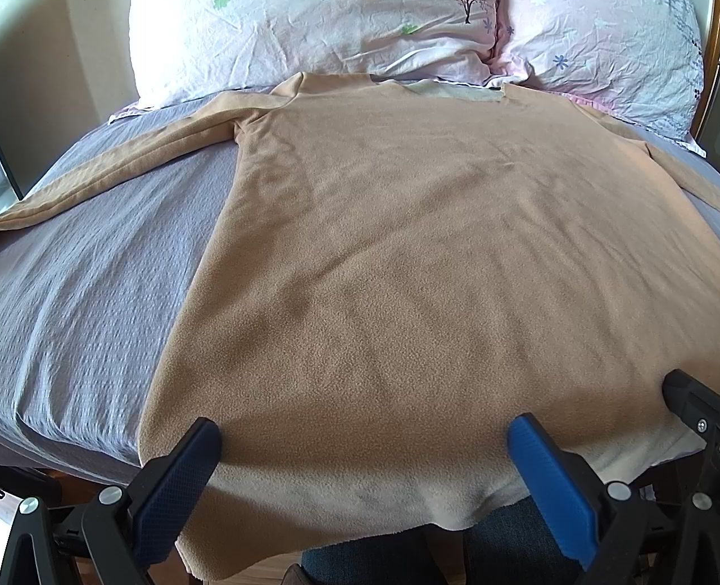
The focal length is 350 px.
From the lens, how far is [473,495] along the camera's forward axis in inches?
3.90

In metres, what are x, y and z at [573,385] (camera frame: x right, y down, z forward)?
(0.084, 0.035, 0.114)

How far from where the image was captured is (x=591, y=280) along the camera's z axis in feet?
0.498

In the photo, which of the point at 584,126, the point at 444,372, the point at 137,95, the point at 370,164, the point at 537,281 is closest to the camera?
the point at 444,372

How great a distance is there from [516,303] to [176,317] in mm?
155

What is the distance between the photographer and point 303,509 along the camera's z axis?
101 mm

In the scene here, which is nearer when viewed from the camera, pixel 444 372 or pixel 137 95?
pixel 444 372

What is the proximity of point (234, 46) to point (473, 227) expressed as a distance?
1.288ft

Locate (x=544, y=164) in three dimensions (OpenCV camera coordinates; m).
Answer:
(0.146, -0.105, 0.236)

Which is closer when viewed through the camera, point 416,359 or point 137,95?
point 416,359

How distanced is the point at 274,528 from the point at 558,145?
0.357 m

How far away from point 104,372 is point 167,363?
0.149ft

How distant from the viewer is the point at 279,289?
14.8cm

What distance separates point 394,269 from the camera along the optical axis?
0.156 m

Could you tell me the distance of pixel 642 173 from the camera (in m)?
0.239

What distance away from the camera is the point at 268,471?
10.1cm

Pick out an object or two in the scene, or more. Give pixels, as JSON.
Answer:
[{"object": "bed", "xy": [57, 292]}]

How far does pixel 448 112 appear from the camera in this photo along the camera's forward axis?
30.4 centimetres
